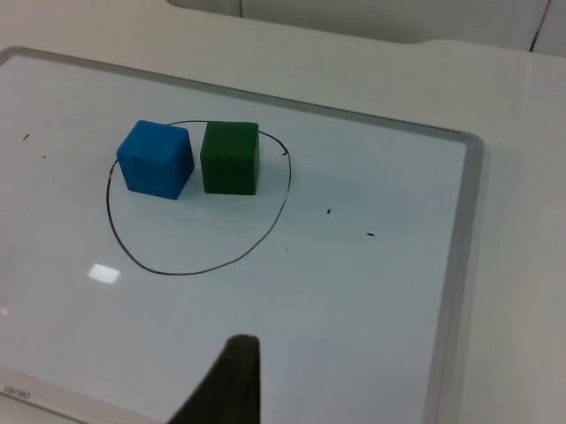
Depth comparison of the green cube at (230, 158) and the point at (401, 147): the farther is the point at (401, 147).
